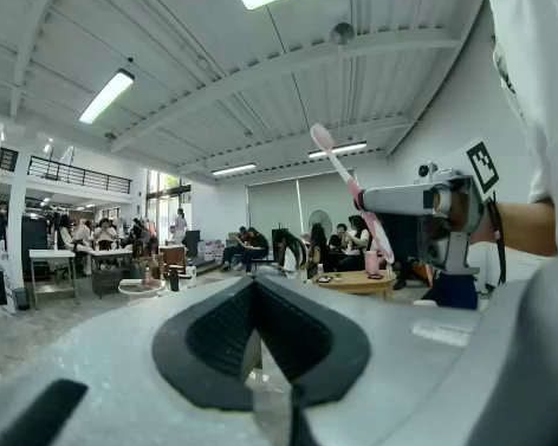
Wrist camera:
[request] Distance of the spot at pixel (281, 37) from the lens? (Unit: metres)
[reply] 1.152 metres.
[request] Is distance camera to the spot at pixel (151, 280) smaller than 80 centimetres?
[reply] Nope.
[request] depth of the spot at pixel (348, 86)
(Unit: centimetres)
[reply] 199.0 centimetres.
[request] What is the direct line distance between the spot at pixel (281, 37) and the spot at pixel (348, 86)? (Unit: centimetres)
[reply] 124.5 centimetres.
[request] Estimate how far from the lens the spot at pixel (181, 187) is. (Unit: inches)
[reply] 190.8 inches.
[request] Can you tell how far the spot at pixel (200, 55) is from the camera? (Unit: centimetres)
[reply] 117.3 centimetres.
